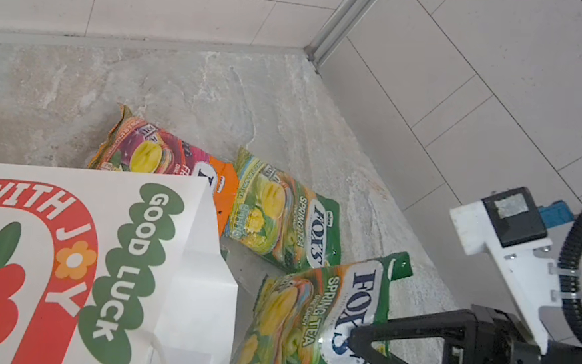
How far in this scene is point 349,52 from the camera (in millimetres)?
838

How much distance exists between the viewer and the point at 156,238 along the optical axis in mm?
200

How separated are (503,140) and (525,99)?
0.185 ft

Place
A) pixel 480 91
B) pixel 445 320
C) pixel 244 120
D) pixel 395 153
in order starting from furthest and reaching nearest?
pixel 395 153 → pixel 480 91 → pixel 244 120 → pixel 445 320

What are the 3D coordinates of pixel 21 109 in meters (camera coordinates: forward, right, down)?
(0.433, -0.295, -0.074)

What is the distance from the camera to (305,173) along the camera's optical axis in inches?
25.88

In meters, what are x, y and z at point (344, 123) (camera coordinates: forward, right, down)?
(0.784, 0.078, -0.089)

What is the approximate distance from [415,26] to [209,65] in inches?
12.92

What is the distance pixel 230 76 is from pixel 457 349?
0.467 metres

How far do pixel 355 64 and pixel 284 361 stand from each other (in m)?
0.560

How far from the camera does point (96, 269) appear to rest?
0.187 metres

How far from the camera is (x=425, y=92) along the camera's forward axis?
764 mm

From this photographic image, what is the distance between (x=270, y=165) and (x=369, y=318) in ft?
0.856

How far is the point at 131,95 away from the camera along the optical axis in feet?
1.766

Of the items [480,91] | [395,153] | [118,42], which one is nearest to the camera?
[118,42]

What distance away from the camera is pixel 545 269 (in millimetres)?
309

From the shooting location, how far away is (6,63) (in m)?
0.448

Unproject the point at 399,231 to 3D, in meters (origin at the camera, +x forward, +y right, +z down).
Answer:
(0.713, 0.146, 0.066)

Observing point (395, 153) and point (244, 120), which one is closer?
point (244, 120)

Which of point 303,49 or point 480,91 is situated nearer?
point 480,91

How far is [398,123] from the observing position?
2.614 ft

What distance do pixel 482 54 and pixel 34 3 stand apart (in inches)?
24.03
